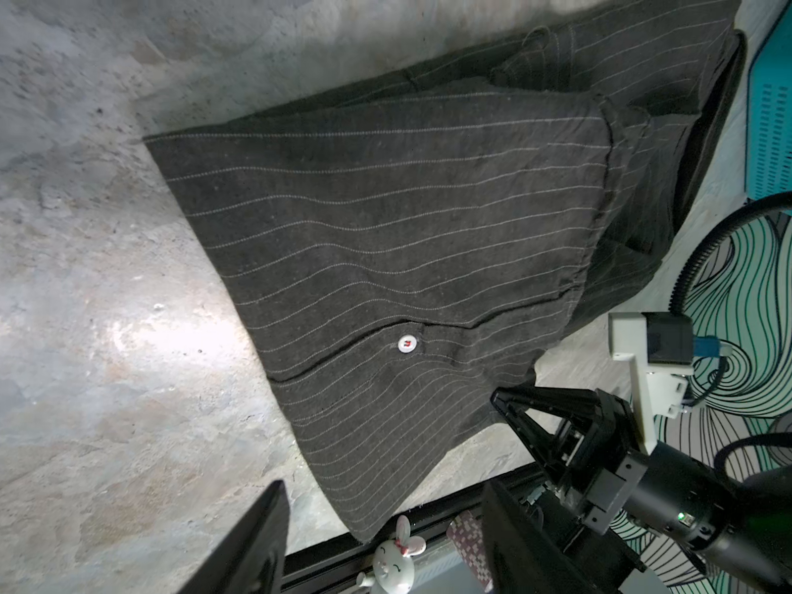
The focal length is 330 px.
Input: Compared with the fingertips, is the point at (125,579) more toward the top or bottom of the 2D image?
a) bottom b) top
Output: a
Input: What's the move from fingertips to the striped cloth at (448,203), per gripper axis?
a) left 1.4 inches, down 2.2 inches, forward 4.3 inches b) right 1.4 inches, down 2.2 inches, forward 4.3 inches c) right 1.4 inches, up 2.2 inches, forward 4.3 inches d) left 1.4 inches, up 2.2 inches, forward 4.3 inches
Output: c
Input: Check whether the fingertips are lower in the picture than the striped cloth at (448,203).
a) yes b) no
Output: a
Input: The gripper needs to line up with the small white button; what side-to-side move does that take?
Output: Right 0.7 inches.
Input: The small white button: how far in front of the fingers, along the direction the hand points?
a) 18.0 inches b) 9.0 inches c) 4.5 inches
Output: c
